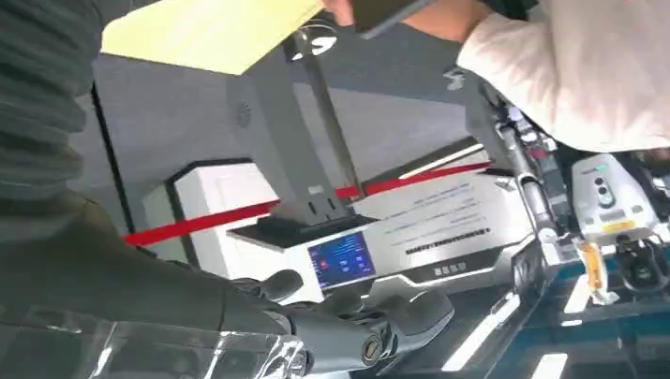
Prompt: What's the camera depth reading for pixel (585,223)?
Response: Approximately 5.4 ft

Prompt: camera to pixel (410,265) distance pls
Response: Approximately 25.9 ft

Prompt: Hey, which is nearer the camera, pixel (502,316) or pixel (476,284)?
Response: Pixel (502,316)

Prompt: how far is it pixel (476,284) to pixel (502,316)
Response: Approximately 9.2 ft

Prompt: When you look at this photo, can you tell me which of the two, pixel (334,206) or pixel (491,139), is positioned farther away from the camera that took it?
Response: Pixel (491,139)

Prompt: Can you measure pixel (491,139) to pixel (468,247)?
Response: Approximately 14.8 ft

